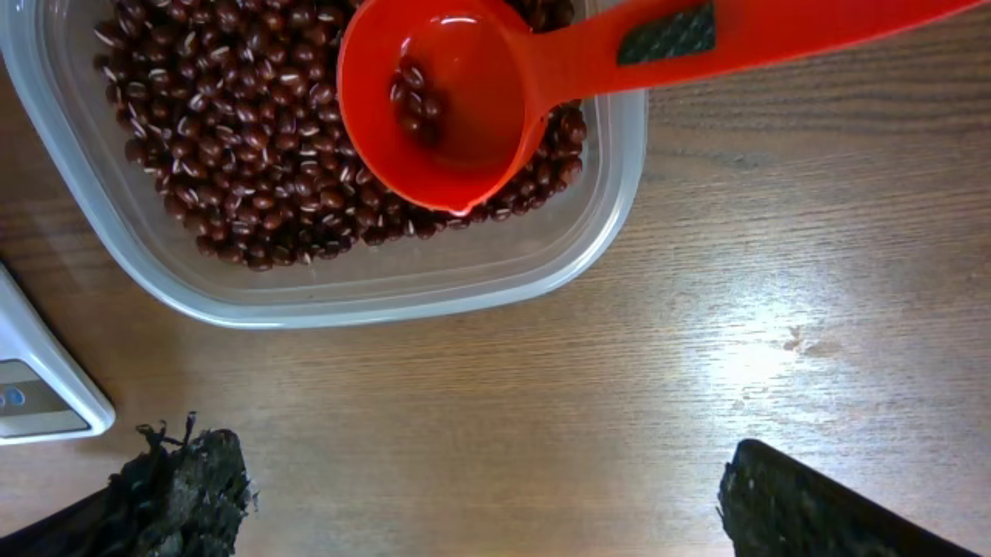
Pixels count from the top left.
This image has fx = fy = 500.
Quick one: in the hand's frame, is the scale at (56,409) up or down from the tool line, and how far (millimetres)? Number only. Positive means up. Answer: -109
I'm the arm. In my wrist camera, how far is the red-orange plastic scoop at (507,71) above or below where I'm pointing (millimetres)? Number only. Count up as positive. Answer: 65
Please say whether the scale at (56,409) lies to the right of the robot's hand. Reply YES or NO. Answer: NO
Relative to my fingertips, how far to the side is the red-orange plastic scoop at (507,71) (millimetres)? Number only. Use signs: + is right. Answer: 4
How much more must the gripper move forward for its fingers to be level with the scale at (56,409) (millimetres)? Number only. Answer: 145
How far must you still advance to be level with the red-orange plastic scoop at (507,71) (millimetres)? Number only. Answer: 81
